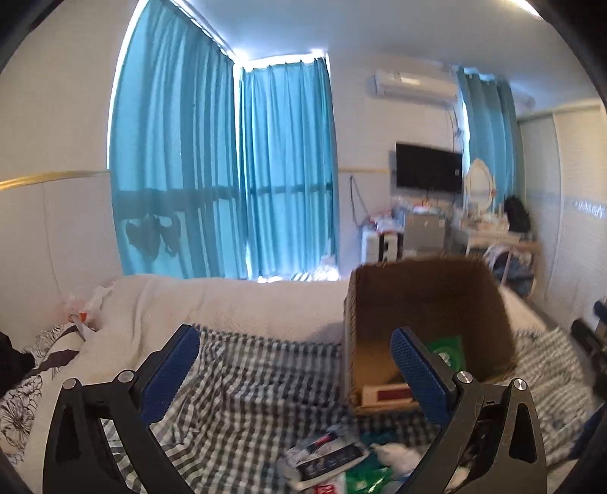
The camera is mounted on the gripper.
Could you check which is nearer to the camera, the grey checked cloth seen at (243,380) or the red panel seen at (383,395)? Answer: The red panel
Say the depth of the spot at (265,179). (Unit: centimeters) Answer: 217.0 cm
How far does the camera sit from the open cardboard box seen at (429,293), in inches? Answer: 15.7 in
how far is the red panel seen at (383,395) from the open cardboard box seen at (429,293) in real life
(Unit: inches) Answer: 9.0 in
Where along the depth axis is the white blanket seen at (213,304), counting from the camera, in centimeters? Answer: 56.3 cm
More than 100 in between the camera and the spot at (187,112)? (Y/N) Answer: N
